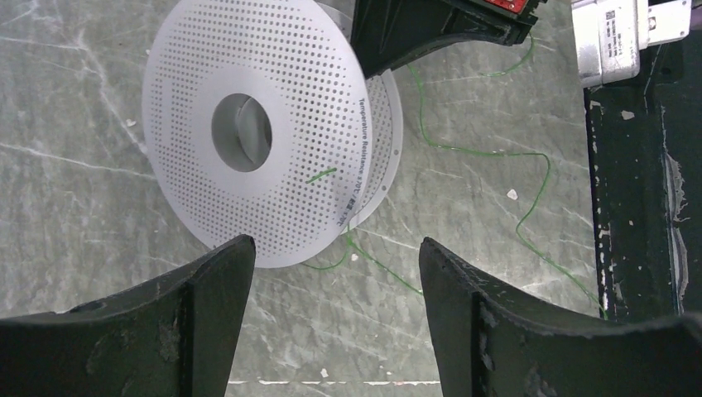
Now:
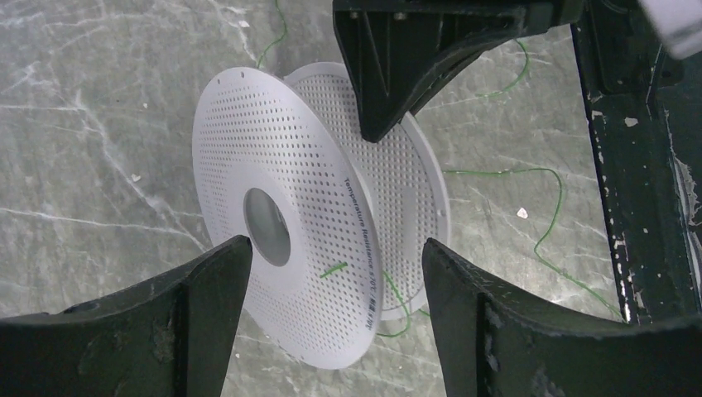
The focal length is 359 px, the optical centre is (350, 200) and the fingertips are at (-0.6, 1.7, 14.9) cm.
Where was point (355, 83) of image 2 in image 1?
[359, 24]
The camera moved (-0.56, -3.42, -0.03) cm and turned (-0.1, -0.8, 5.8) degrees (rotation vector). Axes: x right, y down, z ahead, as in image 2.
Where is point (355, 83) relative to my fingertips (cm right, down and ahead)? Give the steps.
In image 1: (359, 24)
Lens distortion: small
Without the rotation = (359, 24) rotated by (0.1, 0.8, -5.8) degrees = (346, 23)
Disparity in y = 23 - 83 = -60 px
Pixels from centre = 23 - 200 = -177 px
Depth = (focal length × move down - pixels from centre × move ahead) / disparity = (359 × (-3.42) - (-177) × (-0.03)) / (-60) = (-1227.78 - 5.31) / (-60) = -1233.09 / (-60) = 20.6 cm
Right of the camera = (x - centre x) × depth / focal length = (355 - 350) × 20.6 / 359 = 0.3 cm
Down from the camera = (y - centre y) × depth / focal length = (83 - 200) × 20.6 / 359 = -6.7 cm
Offset = (right, down, depth) - fingertips = (0.3, -6.7, 20.6) - (-0.6, 1.7, 14.9) = (0.9, -8.4, 5.7) cm
Would closing now pinch that exact spot? no
